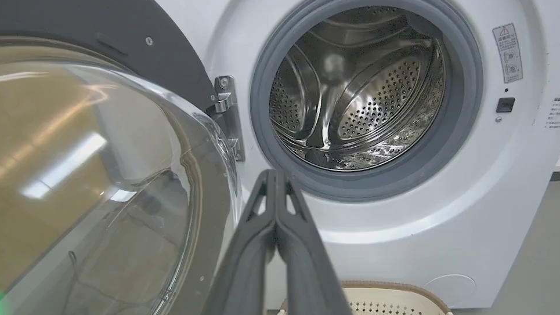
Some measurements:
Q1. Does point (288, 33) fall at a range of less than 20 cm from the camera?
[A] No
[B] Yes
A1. A

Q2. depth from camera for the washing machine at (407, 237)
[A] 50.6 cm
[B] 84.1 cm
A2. A

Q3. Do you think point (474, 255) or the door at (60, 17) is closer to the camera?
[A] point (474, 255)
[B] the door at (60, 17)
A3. B

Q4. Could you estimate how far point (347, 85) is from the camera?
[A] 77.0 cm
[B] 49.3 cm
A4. A

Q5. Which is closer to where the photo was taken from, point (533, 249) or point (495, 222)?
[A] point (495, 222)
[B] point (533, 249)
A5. A

